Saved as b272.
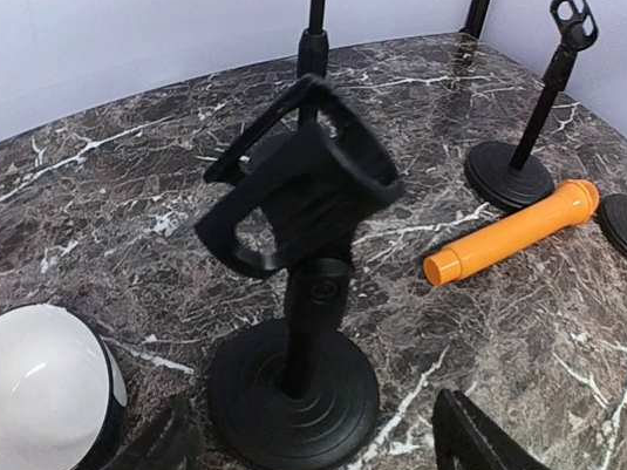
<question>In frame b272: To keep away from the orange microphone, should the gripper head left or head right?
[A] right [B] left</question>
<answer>B</answer>
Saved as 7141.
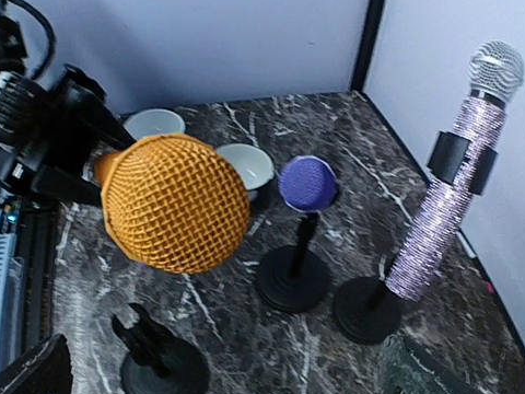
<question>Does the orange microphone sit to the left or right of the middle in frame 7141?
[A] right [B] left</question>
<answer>B</answer>
